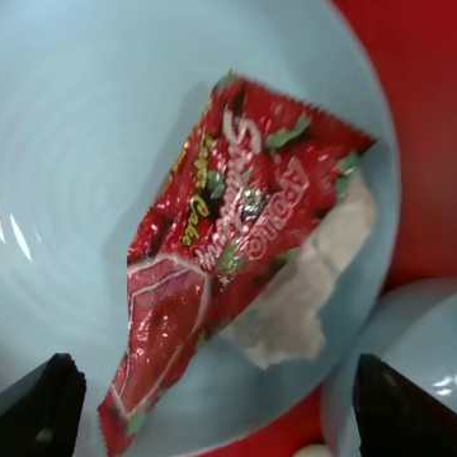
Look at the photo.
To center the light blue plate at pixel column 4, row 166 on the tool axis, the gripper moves 76 millimeters to the left and 28 millimeters up.
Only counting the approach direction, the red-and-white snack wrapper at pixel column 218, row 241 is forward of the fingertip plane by 42 millimeters.
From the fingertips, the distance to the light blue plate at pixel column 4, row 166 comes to 107 millimeters.
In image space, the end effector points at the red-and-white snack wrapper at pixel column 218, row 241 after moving up.
